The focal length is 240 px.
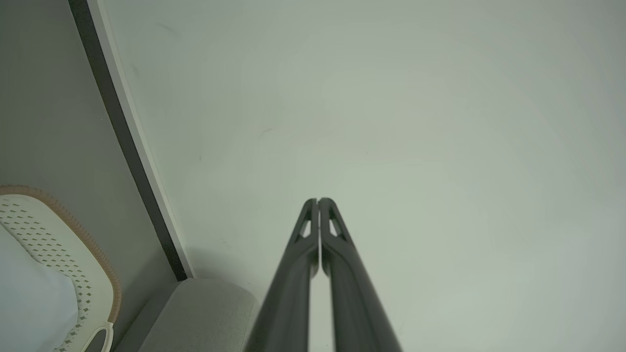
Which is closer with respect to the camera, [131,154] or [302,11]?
[302,11]

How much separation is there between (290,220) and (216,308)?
0.306 metres

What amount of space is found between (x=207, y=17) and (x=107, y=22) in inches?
8.20

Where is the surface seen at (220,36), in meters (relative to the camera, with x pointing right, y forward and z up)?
(-0.187, 0.473, 0.306)

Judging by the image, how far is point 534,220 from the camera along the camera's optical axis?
673 millimetres

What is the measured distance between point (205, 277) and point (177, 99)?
0.602 m

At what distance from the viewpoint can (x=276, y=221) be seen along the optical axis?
2.297ft

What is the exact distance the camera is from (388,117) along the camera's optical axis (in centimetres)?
54.7

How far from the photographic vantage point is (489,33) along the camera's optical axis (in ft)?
1.502

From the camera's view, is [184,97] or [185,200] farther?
[185,200]

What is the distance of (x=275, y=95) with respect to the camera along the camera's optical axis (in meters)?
0.527

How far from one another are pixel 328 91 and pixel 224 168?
32.5cm

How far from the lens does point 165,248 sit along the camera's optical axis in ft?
2.490

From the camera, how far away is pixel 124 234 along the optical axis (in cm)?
60.9

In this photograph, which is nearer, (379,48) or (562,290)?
(379,48)

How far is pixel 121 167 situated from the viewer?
23.44 inches

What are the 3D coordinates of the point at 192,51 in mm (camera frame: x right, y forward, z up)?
(-251, 488, 284)

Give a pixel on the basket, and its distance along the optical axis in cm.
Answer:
(68,244), 34.9 cm
